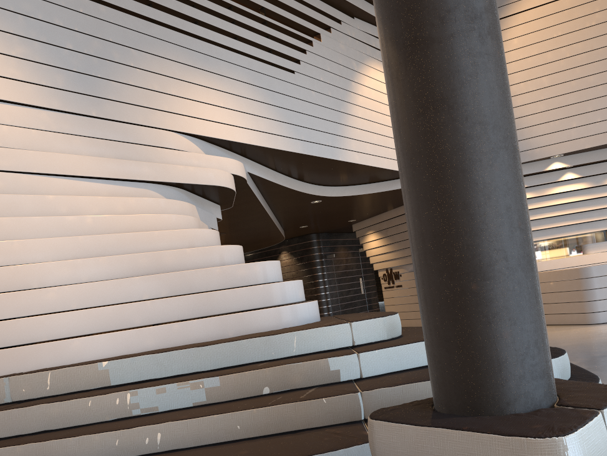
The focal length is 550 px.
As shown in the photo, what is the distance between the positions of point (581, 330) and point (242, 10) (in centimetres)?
643

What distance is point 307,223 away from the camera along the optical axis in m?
12.7

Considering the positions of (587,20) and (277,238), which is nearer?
(587,20)

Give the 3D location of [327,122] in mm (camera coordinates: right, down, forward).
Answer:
(320, -1410, 7662)

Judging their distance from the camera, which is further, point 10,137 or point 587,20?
point 587,20

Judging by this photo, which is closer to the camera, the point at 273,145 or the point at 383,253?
the point at 273,145

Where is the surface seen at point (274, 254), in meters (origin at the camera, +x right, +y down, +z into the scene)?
(-0.81, 0.76, 15.59)

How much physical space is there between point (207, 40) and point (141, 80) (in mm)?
1186

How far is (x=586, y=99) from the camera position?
8748mm

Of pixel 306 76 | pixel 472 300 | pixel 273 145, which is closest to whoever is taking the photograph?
pixel 472 300

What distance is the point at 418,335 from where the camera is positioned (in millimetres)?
3785

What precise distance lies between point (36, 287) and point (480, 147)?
3.16 metres

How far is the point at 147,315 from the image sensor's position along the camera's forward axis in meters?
3.78

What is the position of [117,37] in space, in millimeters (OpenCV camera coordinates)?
(-1669, -1692, 5128)

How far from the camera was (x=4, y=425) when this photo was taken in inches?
122

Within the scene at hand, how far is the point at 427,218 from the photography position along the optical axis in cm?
170

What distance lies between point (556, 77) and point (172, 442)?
8371 millimetres

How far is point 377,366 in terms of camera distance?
340cm

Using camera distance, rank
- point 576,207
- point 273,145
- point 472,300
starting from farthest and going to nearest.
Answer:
point 576,207 → point 273,145 → point 472,300

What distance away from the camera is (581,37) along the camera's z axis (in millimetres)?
8836

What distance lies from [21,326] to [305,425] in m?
1.98

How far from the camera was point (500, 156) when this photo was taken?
166 cm

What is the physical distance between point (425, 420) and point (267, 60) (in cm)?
590
